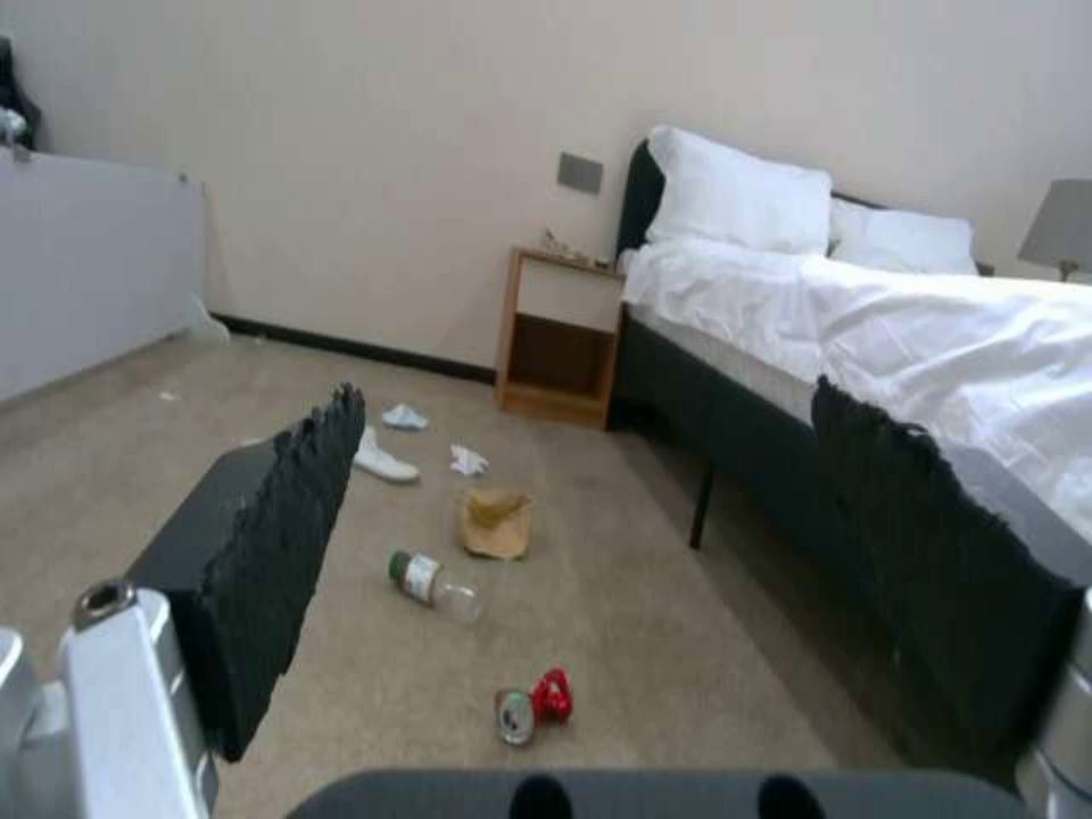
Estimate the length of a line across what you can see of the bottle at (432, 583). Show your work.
Actual size ≈ 17.2 cm
Edges: (390, 561), (481, 608)
Apparent size = √((481 - 390)² + (608 - 561)²) = 102 px
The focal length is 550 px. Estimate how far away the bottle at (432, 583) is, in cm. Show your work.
Distance = focal length × actual size / apparent size = 550 × 17.2 / 102 = 92.7 cm
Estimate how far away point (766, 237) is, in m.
2.023
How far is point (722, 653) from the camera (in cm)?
101.9
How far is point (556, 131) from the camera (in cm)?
216.2
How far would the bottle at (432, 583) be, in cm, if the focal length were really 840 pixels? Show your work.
Distance = focal length × actual size / apparent size = 840 × 17.2 / 102 = 141.6 cm
